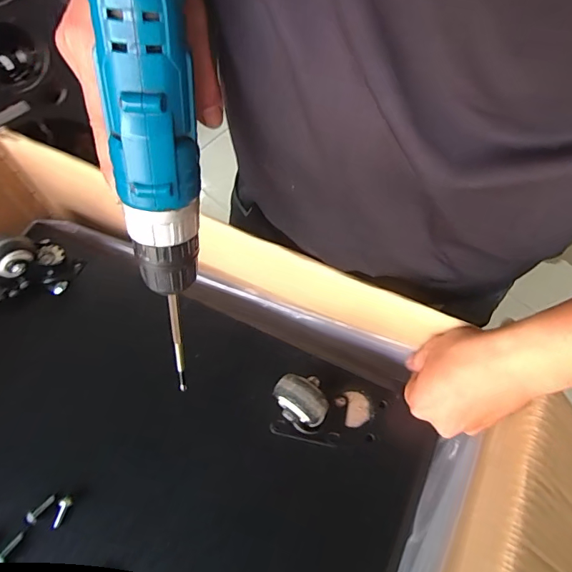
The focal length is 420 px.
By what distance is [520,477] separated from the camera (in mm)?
313

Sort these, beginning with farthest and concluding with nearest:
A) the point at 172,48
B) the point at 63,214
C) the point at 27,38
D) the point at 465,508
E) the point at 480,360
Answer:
the point at 27,38
the point at 63,214
the point at 465,508
the point at 480,360
the point at 172,48

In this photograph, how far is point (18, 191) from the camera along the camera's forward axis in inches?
20.29

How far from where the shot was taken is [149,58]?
0.638 ft

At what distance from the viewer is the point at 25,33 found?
99.3cm

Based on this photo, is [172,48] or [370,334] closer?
[172,48]

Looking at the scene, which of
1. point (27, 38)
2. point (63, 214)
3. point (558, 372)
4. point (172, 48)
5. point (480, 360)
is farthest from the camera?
point (27, 38)

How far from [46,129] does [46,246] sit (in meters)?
0.84

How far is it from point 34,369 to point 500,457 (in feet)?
1.56

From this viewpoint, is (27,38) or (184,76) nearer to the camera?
(184,76)

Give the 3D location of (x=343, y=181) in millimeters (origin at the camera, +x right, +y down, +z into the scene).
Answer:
(35, -63, 255)

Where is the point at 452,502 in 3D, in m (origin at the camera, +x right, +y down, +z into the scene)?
(0.149, 0.194, 0.380)

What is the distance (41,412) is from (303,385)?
288 millimetres

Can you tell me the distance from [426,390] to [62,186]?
0.49 meters

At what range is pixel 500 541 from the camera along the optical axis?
12.01 inches

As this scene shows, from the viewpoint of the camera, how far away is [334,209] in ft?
0.94

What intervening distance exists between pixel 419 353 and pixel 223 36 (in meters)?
0.32

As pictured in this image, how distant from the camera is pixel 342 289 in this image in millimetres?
401

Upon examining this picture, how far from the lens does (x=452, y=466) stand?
0.41 meters

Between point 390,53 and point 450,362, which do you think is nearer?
point 390,53

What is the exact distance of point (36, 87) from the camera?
1078mm

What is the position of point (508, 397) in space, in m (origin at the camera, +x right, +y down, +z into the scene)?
(0.170, 0.086, 0.323)

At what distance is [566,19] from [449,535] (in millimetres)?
382
